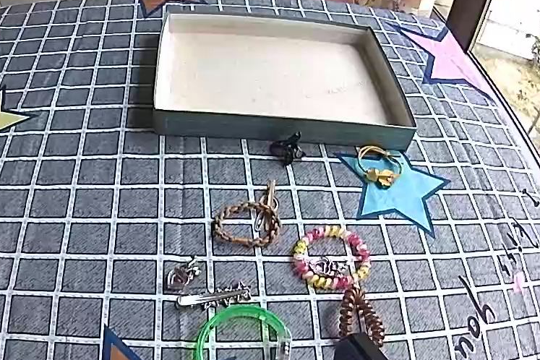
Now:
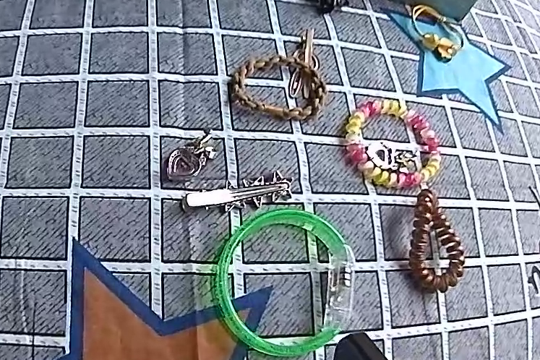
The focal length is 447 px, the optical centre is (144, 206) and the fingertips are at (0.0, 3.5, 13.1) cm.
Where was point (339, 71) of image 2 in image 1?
[294, 209]
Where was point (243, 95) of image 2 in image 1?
[221, 231]
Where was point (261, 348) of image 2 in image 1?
out of view
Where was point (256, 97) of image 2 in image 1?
[230, 233]
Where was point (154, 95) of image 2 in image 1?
[161, 233]
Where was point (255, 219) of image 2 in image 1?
[225, 314]
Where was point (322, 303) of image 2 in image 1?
out of view
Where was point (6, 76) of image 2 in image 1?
[62, 217]
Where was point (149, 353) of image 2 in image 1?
out of view
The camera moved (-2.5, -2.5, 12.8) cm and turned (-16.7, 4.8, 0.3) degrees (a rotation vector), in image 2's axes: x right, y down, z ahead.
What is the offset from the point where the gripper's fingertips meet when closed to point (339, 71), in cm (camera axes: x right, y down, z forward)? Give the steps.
In image 1: (294, 209)
Lens distortion: too large to triangulate
Depth ≈ 27.3 cm
Right of the camera ≈ 13.2 cm
Down from the camera ≈ -9.1 cm
From the fingertips = (right, down, depth) − fingertips = (13.2, -9.1, 27.3) − (0.0, 3.5, 13.1) = (13.2, -12.6, 14.2) cm
Would closing now pinch that exact spot? no
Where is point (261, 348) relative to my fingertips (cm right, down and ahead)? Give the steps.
In image 1: out of view, so can't triangulate
Depth ≈ 20.7 cm
Right of the camera ≈ 5.8 cm
Down from the camera ≈ 7.0 cm
From the fingertips = (right, down, depth) − fingertips = (5.8, 7.0, 20.7) − (0.0, 3.5, 13.1) = (5.8, 3.5, 7.6) cm
Would closing now pinch that exact spot? no
